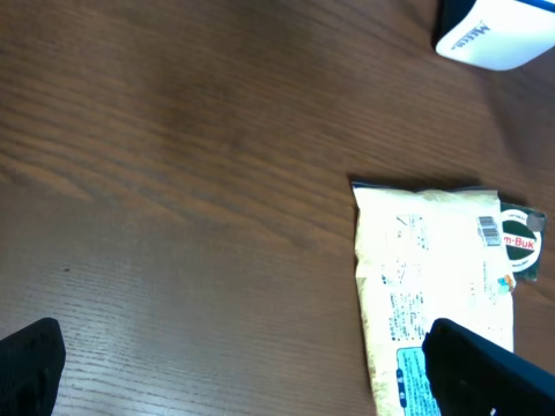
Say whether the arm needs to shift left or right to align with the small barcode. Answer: Right.
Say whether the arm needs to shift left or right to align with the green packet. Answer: Right.
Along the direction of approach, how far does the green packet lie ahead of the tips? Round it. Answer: Approximately 22 cm.
